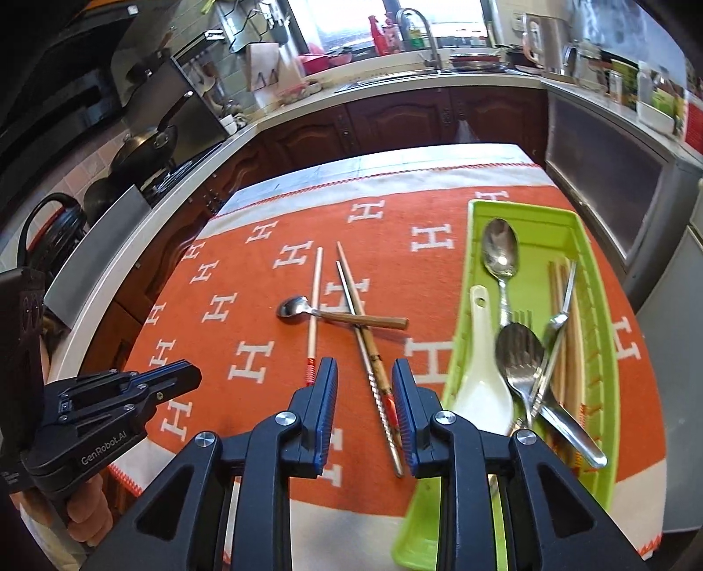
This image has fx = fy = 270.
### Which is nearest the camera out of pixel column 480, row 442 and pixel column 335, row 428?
pixel column 480, row 442

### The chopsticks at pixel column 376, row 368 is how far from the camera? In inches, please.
8.1

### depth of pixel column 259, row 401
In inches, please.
8.6

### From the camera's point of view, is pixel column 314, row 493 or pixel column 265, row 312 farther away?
pixel column 265, row 312

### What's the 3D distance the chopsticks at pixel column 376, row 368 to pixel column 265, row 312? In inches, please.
5.8

